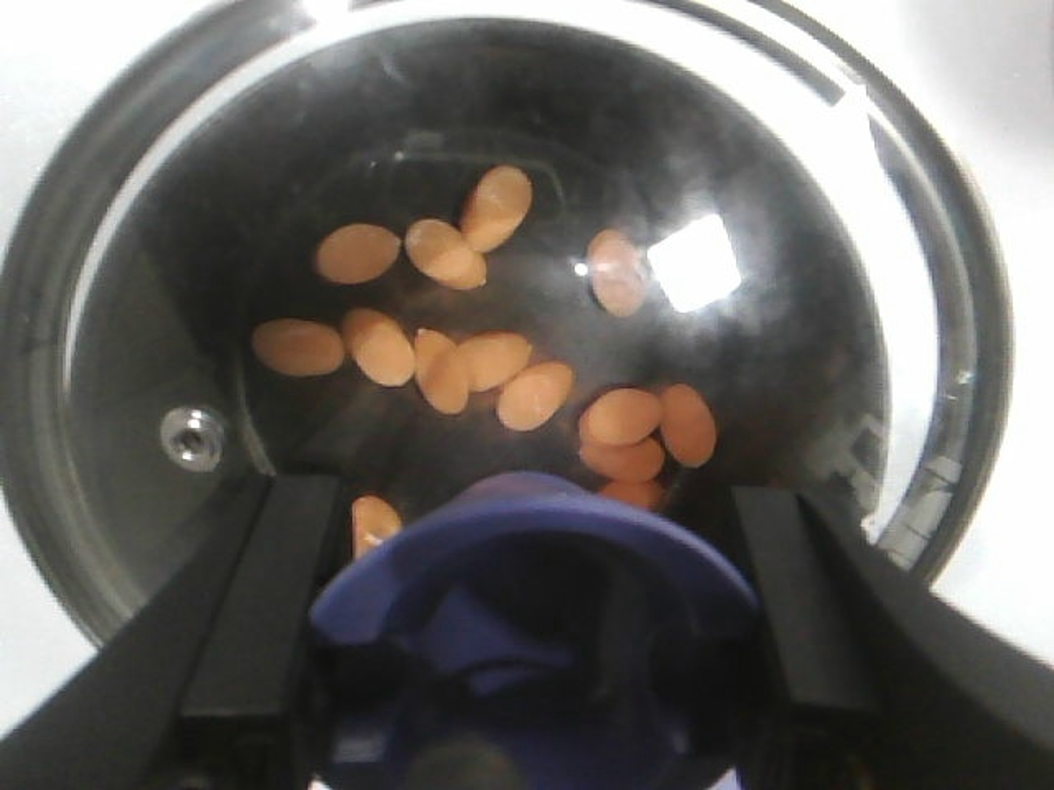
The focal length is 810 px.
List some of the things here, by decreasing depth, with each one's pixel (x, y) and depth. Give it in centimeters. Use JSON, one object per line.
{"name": "orange almond", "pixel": [646, 496], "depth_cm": 26.0}
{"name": "orange almond", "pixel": [643, 461], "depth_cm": 25.8}
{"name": "orange almond", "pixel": [689, 430], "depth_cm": 25.5}
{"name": "orange almond", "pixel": [374, 520], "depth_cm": 25.5}
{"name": "orange almond", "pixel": [620, 417], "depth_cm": 25.4}
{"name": "orange almond", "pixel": [618, 282], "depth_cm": 25.2}
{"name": "orange almond", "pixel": [536, 394], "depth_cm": 25.1}
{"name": "orange almond", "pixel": [491, 359], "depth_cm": 24.7}
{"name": "orange almond", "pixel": [440, 372], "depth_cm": 24.6}
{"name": "orange almond", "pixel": [377, 344], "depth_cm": 24.4}
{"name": "orange almond", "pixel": [290, 348], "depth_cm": 24.3}
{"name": "orange almond", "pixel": [499, 201], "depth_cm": 24.2}
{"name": "orange almond", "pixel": [435, 247], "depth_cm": 24.1}
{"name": "orange almond", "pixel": [361, 252], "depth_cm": 24.0}

